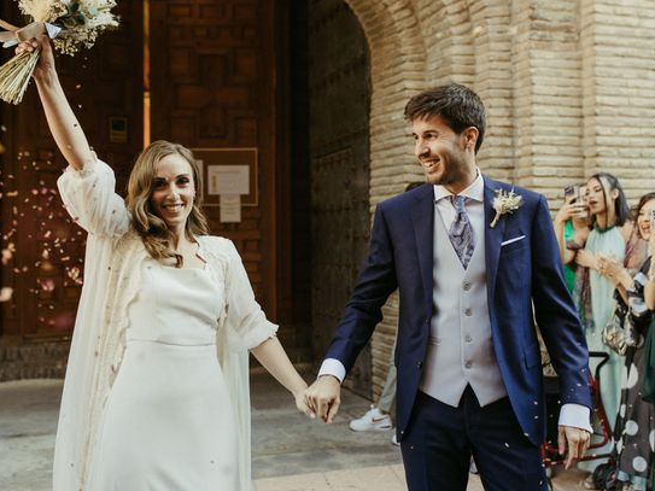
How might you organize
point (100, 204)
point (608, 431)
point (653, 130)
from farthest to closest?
point (653, 130), point (608, 431), point (100, 204)

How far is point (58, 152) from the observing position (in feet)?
32.9

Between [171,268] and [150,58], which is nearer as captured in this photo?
[171,268]

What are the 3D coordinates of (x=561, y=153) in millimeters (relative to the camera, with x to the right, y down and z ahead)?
(1956, -768, 6627)

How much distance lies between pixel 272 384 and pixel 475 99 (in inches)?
264

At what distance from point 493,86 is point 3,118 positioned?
614 centimetres

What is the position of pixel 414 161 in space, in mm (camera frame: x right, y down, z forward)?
(772, -752, 7014)

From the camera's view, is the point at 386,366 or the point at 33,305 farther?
the point at 33,305

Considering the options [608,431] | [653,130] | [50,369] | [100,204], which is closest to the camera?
[100,204]

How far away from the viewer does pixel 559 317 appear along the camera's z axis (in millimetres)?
2770

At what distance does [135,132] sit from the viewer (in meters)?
10.4

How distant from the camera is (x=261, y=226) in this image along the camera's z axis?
36.4 feet

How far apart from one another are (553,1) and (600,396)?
333cm

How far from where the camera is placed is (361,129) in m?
8.54

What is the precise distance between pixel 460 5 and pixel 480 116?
14.6 ft

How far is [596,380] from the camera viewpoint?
5382mm

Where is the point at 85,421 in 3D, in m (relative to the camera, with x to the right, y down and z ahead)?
(-0.84, 0.61, 2.72)

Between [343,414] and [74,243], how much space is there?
4486 millimetres

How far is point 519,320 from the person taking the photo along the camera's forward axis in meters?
2.68

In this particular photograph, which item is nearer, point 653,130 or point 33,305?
point 653,130

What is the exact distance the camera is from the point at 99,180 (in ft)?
8.47

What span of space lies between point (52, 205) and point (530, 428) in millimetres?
8369

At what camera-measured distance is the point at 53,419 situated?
24.4 feet
